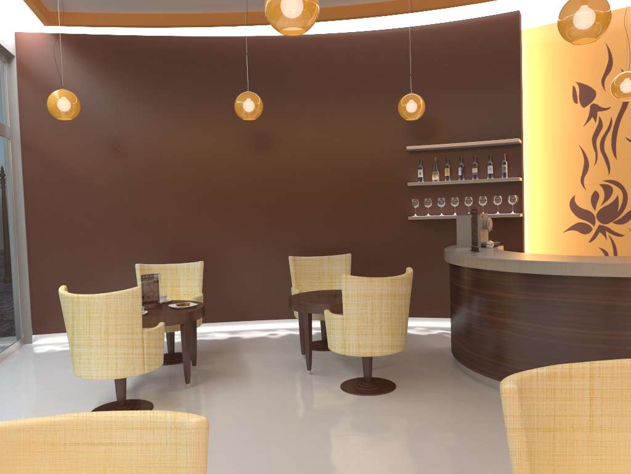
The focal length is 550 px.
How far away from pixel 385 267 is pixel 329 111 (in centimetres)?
216

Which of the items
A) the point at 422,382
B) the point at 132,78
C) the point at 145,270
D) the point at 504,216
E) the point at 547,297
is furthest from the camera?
the point at 132,78

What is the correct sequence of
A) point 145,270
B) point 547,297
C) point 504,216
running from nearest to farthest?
point 547,297
point 145,270
point 504,216

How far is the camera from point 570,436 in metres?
1.81

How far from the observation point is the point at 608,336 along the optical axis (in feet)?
12.7

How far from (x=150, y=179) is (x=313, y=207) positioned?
212 cm

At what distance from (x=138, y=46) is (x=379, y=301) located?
15.6ft

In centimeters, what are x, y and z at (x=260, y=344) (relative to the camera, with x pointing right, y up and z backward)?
(-64, -124, -636)

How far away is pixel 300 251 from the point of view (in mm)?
7206

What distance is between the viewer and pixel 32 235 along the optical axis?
6739 millimetres

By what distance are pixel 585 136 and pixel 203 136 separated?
189 inches

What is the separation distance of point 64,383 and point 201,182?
2989mm

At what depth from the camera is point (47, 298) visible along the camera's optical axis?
680cm

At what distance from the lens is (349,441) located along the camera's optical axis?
361 cm

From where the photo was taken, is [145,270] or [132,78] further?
[132,78]

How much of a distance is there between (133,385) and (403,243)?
3714mm

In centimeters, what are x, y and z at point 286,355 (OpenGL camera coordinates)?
(-31, -126, -583)

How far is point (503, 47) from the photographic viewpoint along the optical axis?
21.5ft

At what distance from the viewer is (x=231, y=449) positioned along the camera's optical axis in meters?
3.56

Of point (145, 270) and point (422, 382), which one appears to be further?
point (145, 270)

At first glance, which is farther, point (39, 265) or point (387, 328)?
point (39, 265)

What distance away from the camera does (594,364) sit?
1839 mm

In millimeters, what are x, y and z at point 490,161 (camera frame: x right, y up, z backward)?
(2093, 905, -6548)
